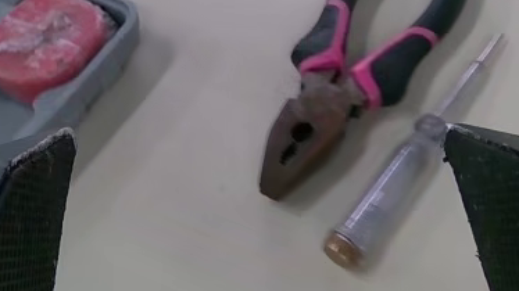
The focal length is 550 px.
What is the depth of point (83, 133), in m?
0.231
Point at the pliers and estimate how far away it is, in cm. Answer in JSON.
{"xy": [333, 96], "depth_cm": 21.3}
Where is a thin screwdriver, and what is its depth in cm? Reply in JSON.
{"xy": [355, 241], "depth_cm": 18.2}
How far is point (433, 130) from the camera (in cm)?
20.4
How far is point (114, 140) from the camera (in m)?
0.227
